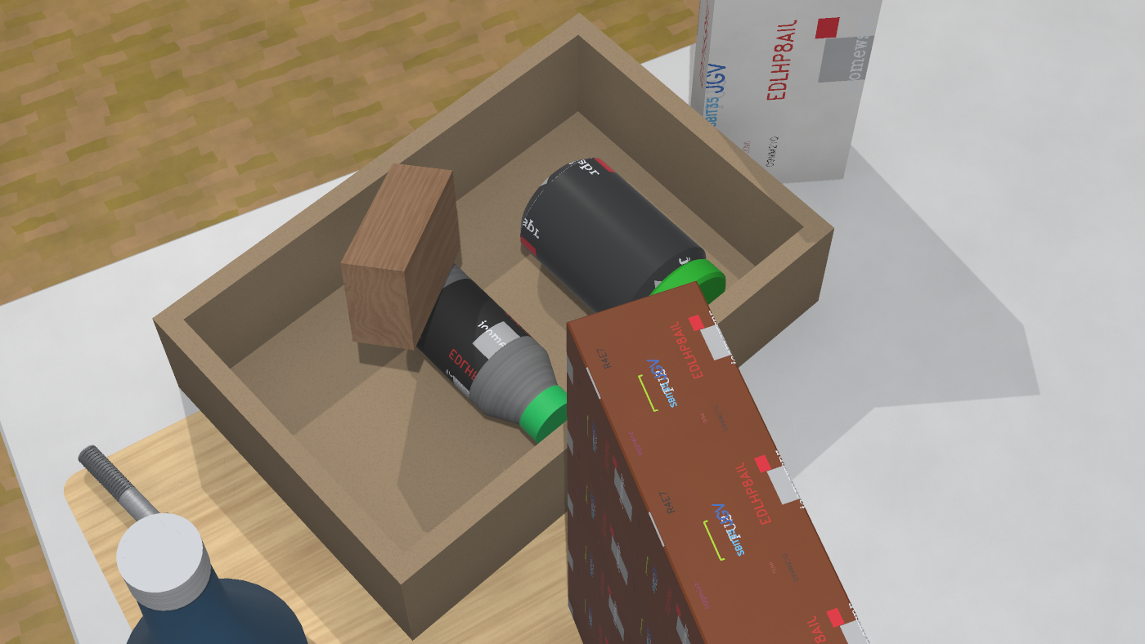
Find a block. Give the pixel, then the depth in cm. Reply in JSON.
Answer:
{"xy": [401, 256], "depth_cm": 92.7}

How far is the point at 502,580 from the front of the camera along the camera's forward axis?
0.964m

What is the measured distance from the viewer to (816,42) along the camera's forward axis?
0.979m

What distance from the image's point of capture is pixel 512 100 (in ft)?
3.441

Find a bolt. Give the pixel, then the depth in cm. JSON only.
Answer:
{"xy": [116, 483], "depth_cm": 97.7}

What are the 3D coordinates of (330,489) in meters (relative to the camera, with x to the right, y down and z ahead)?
(-0.119, 0.082, 0.908)

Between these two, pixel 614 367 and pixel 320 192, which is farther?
pixel 320 192

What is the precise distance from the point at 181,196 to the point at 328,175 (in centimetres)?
15.6

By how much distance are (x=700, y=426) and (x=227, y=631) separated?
19.3cm

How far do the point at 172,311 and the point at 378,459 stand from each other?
135 mm

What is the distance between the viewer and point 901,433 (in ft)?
3.307

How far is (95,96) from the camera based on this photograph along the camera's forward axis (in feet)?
6.654

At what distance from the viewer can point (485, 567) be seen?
95.2 centimetres

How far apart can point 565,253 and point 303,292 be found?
0.485 ft

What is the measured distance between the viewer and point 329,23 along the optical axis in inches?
81.90

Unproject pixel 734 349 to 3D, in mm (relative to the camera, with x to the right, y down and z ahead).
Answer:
(88, 15, 1003)

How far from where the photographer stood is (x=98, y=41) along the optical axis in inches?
81.39

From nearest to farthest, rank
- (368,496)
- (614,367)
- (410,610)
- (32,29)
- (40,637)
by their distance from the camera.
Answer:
(614,367)
(410,610)
(368,496)
(40,637)
(32,29)

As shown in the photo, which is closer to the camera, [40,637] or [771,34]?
[771,34]
